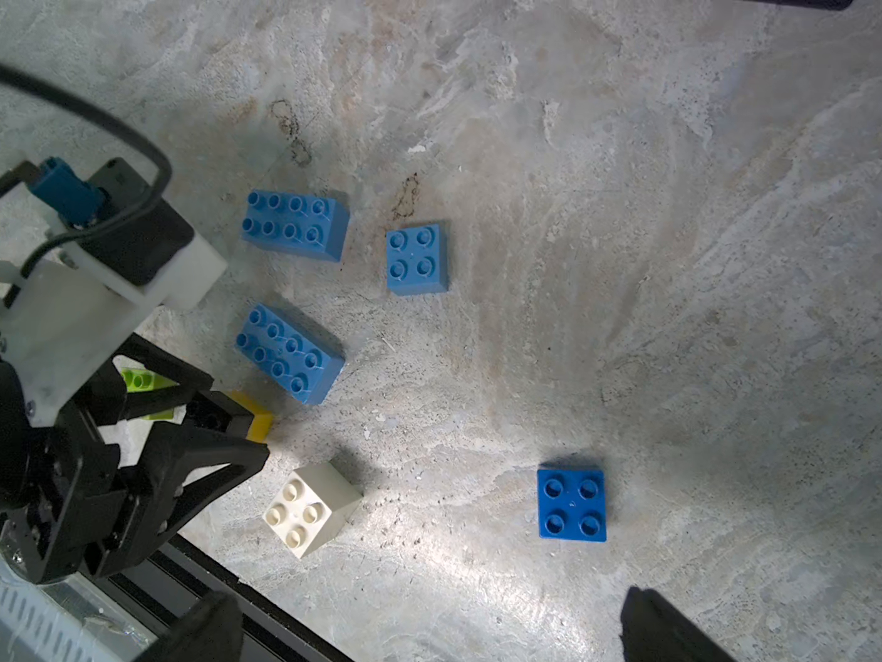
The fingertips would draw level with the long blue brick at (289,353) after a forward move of 0.17 m.
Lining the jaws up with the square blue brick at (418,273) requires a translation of 0.00 m to the left and 0.03 m up.
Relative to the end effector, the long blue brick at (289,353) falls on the left.
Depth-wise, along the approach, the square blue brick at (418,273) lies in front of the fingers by 0.17 m.
